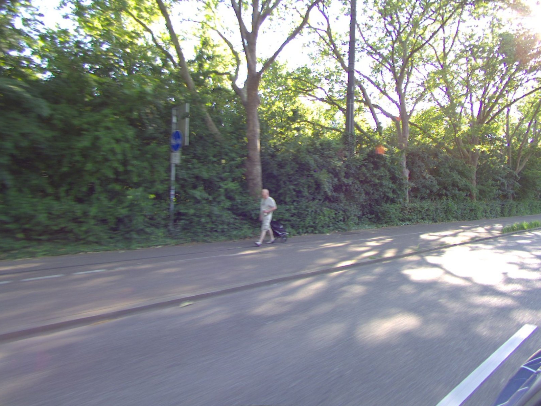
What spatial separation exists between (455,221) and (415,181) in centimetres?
356

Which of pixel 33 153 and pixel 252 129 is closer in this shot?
pixel 33 153

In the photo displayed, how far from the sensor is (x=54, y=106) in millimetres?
8071

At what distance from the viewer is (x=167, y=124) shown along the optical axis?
11135 mm

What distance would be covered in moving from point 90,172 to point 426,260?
8.84 metres

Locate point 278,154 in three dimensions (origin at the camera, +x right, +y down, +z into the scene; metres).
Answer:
(0.32, -1.84, 13.12)

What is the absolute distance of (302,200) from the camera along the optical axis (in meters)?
13.9

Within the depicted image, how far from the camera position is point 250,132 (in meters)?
11.9

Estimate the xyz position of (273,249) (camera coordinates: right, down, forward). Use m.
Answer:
(0.07, 1.21, 9.08)

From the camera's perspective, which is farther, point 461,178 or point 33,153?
point 461,178

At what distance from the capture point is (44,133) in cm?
702

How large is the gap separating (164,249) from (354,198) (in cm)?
1016

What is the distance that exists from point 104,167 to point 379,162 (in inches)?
509

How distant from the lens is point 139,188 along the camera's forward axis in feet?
28.0

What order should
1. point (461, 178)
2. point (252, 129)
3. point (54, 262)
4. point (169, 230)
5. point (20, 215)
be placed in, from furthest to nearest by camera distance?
point (461, 178) > point (252, 129) > point (169, 230) > point (20, 215) > point (54, 262)

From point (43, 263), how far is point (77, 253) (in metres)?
1.13

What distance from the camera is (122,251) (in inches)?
317

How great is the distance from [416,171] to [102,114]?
696 inches

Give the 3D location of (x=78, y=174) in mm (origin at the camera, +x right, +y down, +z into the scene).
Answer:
(-4794, -697, 8279)

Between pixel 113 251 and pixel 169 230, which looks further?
pixel 169 230

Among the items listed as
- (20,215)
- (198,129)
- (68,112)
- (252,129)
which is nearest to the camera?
(20,215)

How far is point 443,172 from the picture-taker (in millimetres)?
22459

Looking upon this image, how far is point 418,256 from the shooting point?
30.7 ft
